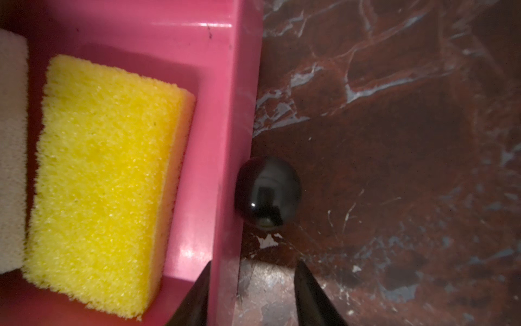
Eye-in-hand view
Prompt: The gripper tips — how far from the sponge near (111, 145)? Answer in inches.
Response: 4.0 inches.

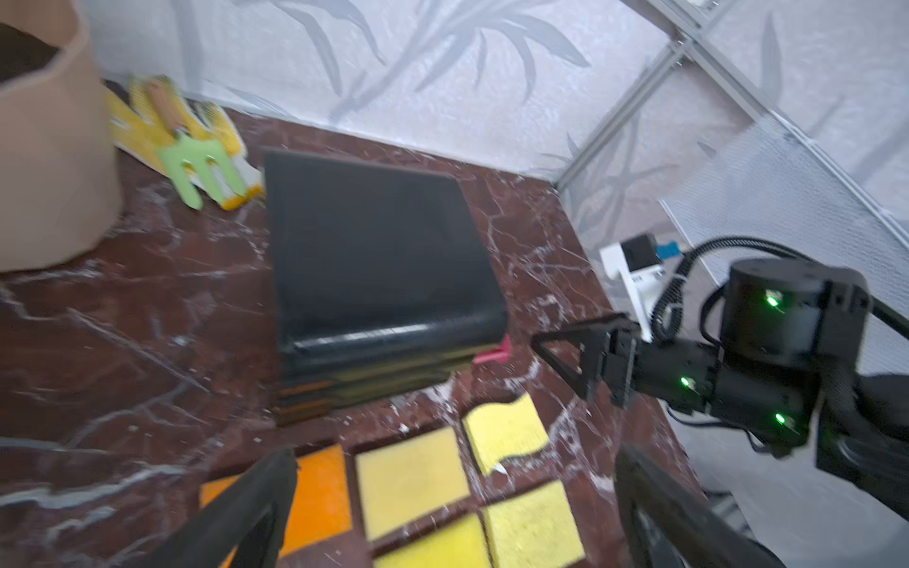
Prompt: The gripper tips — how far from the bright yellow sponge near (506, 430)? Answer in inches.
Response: 13.9 inches.

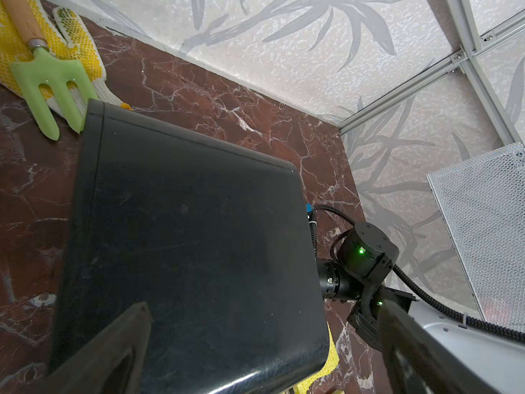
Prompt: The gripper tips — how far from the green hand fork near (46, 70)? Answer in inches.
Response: 14.1 inches.

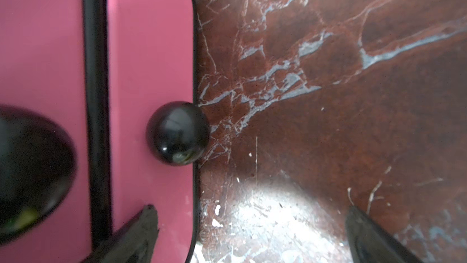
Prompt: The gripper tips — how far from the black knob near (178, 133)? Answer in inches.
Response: 2.0 inches.

